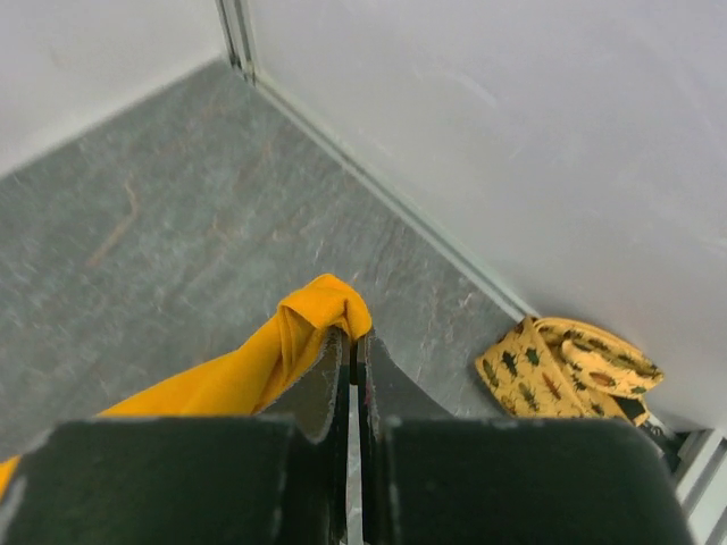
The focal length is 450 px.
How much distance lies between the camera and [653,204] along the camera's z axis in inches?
12.66

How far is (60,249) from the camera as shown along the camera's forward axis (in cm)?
47.1

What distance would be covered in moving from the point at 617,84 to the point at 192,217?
0.418m

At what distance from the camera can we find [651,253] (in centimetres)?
34.9

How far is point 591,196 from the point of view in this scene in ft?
1.174

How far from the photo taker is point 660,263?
1.143 ft

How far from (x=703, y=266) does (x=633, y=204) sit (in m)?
0.066

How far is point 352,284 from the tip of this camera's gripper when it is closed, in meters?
0.325

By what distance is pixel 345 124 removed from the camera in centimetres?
56.2

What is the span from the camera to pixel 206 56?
1.971 feet

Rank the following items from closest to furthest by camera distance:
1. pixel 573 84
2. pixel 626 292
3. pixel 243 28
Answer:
pixel 573 84
pixel 626 292
pixel 243 28

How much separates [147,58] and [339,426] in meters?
0.621

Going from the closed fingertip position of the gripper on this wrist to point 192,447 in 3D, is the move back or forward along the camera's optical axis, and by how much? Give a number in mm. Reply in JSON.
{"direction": "back", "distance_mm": 116}

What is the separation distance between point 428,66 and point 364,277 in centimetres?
21.5

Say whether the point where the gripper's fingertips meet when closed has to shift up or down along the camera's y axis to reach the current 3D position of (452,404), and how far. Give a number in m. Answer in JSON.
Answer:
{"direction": "down", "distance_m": 0.106}

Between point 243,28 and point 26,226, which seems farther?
point 243,28

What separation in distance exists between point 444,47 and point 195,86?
0.359 meters

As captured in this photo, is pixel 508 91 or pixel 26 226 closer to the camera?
pixel 508 91

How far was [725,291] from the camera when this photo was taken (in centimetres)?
32.2

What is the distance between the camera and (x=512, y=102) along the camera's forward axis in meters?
0.356

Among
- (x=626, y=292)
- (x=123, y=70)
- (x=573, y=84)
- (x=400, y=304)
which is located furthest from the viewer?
(x=123, y=70)

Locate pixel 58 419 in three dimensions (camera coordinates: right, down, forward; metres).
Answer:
(-0.276, 0.133, 0.400)

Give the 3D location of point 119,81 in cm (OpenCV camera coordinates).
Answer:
(-29.9, -23.8, 54.4)

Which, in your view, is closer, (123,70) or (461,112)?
(461,112)

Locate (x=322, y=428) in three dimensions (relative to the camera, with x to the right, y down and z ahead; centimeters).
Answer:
(-0.6, 2.4, 6.9)

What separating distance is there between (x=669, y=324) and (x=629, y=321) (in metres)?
0.037

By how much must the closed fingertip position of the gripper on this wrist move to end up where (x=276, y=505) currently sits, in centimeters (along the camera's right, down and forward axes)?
(-0.4, -0.4, -11.6)
